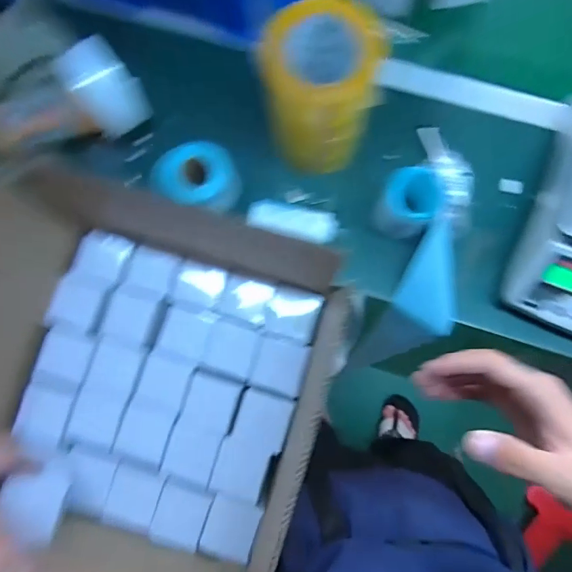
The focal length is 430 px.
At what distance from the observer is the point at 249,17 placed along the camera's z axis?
0.587 meters

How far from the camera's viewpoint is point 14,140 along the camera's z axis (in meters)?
0.556

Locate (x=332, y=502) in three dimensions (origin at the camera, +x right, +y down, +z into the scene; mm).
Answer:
(51, 237, 466)

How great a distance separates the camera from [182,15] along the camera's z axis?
59.5 cm

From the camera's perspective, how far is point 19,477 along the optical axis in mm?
514

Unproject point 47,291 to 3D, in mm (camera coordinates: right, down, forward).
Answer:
(-350, 8, 626)

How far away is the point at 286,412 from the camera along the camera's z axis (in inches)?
23.62

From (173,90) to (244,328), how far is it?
1.184 feet

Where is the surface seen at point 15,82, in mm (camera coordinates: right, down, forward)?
(-367, -276, 578)

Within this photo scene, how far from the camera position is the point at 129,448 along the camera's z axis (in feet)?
1.928

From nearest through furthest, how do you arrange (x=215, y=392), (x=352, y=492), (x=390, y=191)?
(x=352, y=492), (x=390, y=191), (x=215, y=392)

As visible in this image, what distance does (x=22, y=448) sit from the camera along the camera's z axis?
22.57 inches

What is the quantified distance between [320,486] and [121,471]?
277 mm

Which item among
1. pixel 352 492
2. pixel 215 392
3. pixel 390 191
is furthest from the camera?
pixel 215 392

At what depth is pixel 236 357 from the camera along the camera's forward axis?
610mm

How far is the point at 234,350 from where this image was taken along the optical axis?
0.611 m

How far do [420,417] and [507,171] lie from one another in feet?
2.539

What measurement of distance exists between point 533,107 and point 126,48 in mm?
611

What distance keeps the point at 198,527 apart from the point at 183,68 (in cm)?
65.7

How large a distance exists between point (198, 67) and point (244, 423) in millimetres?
528

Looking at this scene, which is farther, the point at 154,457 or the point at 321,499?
the point at 154,457

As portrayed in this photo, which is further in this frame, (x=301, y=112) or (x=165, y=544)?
(x=165, y=544)
